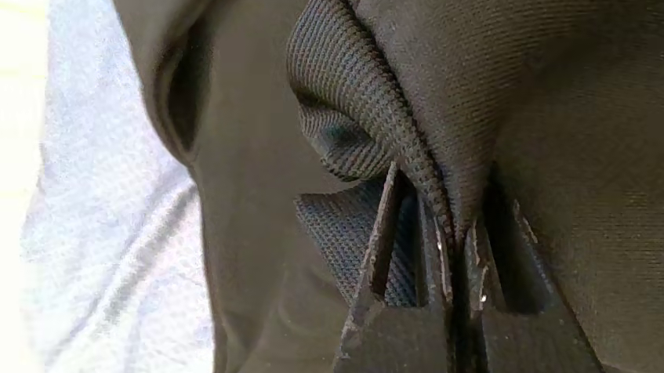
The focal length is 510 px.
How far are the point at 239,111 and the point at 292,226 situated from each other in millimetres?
67

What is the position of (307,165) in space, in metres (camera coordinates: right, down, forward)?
(-0.011, -0.010, 0.241)

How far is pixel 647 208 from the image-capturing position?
142 millimetres

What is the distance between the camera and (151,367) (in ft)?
1.10

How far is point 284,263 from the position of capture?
246mm

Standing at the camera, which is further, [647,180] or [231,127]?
[231,127]

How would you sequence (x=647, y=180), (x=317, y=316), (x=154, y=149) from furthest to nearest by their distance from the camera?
(x=154, y=149), (x=317, y=316), (x=647, y=180)

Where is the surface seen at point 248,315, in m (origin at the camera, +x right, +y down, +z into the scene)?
(-0.039, 0.062, 0.252)

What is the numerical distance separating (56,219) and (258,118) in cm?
25.9

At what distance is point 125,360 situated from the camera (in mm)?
355

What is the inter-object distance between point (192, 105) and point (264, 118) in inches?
2.25

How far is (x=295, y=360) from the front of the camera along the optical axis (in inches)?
9.22

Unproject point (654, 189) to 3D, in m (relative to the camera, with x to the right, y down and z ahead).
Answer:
(0.097, 0.001, 0.141)

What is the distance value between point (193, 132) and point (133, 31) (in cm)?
7.1

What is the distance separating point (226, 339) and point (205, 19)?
168mm

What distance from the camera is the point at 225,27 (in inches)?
10.60

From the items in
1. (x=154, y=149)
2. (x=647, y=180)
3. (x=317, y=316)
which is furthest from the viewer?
(x=154, y=149)

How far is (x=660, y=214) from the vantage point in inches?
5.51

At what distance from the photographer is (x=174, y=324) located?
319 mm

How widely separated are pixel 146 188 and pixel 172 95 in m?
0.07

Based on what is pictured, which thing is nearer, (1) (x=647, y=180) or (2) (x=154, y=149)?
(1) (x=647, y=180)

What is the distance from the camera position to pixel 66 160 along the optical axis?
417 millimetres

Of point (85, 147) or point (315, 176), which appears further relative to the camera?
point (85, 147)
